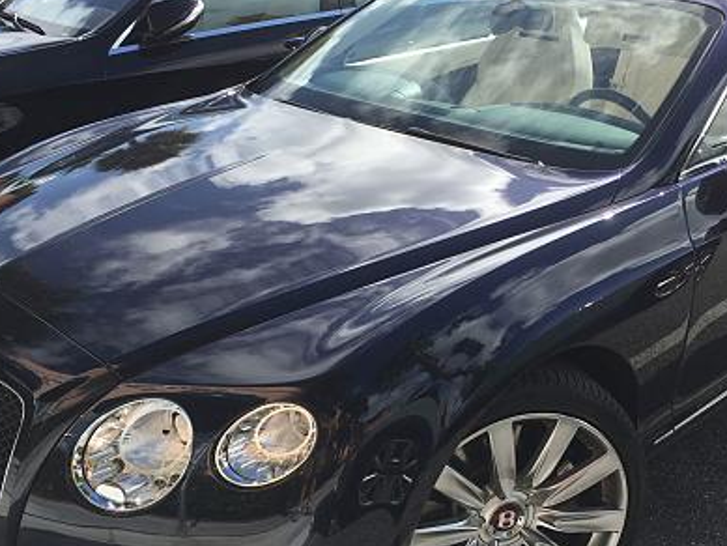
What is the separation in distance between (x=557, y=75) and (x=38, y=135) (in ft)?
7.96

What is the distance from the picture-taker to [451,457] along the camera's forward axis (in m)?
2.30

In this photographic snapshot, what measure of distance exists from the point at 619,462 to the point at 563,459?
0.15 meters

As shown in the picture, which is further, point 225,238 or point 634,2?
point 634,2

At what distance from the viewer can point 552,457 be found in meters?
2.51

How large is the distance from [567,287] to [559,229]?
0.20 meters

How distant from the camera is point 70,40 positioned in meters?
4.73

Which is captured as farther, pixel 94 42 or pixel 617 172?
pixel 94 42

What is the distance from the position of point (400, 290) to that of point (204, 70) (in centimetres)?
291

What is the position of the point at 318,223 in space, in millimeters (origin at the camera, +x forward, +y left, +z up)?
(2653, 109, 122)

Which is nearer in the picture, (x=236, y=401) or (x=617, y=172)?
(x=236, y=401)

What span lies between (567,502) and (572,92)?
1.25 metres

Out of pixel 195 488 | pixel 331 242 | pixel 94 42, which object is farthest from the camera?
pixel 94 42

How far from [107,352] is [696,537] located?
1.81m

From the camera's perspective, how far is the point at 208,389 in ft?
7.03

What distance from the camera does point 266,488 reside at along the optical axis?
2.09m

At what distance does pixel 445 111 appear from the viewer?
128 inches

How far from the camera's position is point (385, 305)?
2.31 meters

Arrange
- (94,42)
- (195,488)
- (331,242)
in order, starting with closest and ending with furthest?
(195,488)
(331,242)
(94,42)

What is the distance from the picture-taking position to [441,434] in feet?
7.29

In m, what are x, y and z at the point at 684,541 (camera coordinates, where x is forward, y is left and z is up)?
(3.04, -0.93, -0.78)

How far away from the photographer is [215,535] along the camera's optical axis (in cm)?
209

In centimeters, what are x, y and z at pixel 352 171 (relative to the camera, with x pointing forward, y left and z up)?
(294, 3, 28)
